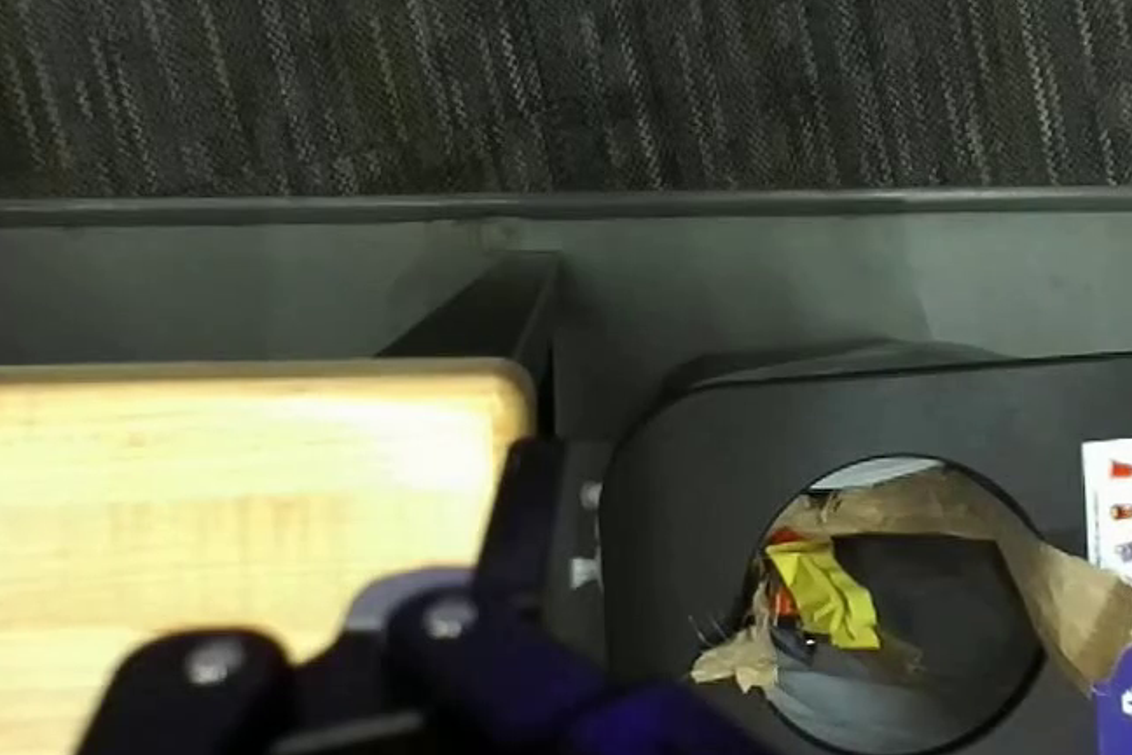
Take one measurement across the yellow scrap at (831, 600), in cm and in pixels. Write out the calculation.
Real span ≈ 8.3 cm
Endpoints: (803, 542), (856, 649)
Span in pixels = √((856 − 803)² + (649 − 542)²) = 119 px
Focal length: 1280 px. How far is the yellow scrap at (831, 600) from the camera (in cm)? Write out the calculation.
Distance = focal length × real span / span in pixels = 1280 × 8.3 / 119 = 89.3 cm
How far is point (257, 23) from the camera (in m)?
1.220
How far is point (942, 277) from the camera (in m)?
1.300
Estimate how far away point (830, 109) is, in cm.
127.7
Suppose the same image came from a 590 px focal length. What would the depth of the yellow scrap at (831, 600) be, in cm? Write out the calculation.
Distance = focal length × real span / span in pixels = 590 × 8.3 / 119 = 41.2 cm
